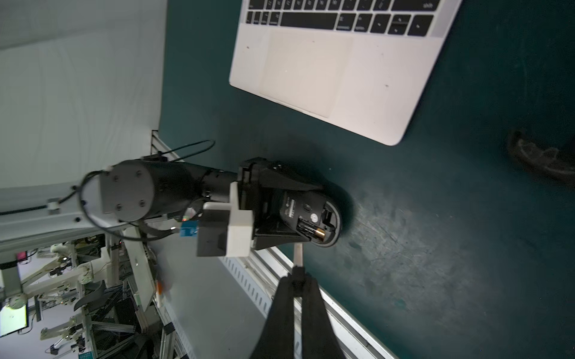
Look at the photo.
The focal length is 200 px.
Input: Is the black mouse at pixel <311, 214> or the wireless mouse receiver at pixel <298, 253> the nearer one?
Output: the wireless mouse receiver
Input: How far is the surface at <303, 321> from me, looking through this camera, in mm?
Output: 71 mm
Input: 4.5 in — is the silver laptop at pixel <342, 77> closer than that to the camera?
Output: no
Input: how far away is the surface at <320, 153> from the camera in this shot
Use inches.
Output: 10.4 in
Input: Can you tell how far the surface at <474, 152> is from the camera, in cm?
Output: 17.2 cm
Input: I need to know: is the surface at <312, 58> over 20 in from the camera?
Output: no
